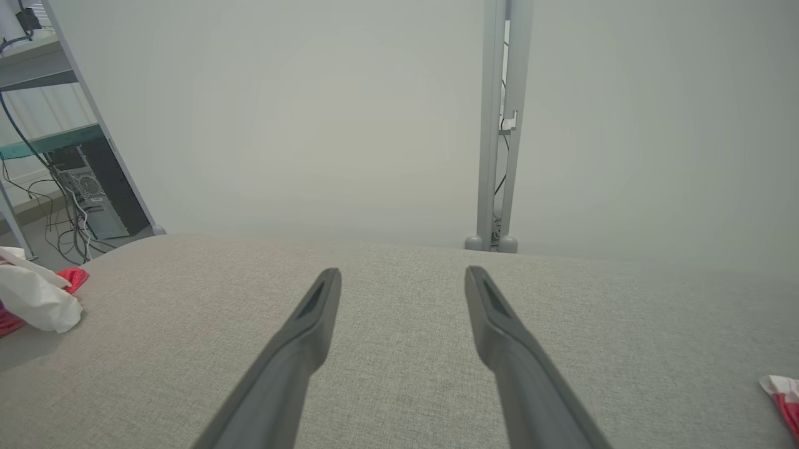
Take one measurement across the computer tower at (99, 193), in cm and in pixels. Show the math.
True span ~ 44.7 cm
Opposite edges: (75, 145), (121, 236)
Span in the image = sqrt((121 - 75)**2 + (236 - 145)**2) = 102 px
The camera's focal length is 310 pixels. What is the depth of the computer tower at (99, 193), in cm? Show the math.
Depth = focal length * true span / span in the image = 310 * 44.7 / 102 = 135.9 cm
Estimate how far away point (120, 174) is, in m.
1.489
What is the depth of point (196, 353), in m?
0.285
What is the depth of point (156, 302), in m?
0.365
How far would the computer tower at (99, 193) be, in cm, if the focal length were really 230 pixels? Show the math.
Depth = focal length * true span / span in the image = 230 * 44.7 / 102 = 100.8 cm
